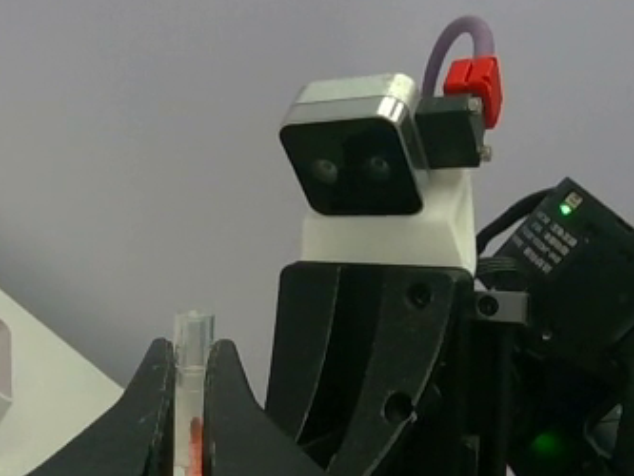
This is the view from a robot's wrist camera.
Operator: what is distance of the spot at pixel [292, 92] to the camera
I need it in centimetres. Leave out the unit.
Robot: 70.1
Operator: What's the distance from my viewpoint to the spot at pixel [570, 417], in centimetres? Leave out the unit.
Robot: 31.4
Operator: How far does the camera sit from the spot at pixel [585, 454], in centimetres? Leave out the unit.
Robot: 31.1
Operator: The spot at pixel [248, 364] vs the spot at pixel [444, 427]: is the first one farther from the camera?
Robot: Yes
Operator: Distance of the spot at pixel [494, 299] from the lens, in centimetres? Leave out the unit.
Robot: 22.8
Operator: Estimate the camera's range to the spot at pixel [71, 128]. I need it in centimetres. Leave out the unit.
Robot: 76.0
